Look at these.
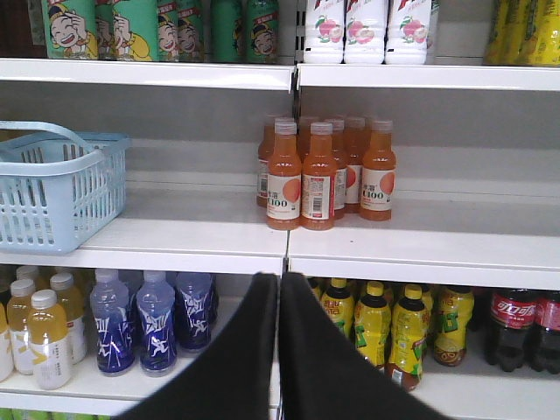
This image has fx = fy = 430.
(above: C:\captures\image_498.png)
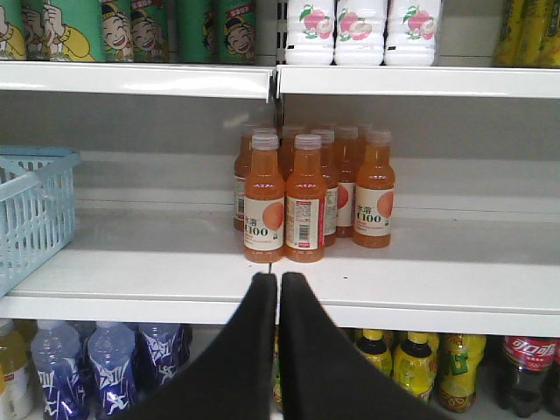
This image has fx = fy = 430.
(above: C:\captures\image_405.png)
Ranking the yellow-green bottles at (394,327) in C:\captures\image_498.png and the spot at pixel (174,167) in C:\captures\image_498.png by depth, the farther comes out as the spot at pixel (174,167) in C:\captures\image_498.png.
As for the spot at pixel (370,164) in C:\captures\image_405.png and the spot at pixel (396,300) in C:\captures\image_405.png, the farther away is the spot at pixel (370,164) in C:\captures\image_405.png.
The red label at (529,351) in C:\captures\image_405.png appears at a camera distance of seventy-three centimetres.
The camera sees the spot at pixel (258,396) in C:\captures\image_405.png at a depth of six centimetres.
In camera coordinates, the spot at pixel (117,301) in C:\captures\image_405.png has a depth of fifty-seven centimetres.
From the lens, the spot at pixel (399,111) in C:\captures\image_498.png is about ninety-six centimetres away.
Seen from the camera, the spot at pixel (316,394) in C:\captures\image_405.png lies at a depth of six centimetres.
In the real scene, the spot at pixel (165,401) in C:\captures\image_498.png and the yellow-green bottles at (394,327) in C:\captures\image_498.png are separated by eighty-one centimetres, point to point.
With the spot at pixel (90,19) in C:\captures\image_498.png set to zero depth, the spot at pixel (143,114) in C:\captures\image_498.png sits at thirty-five centimetres.
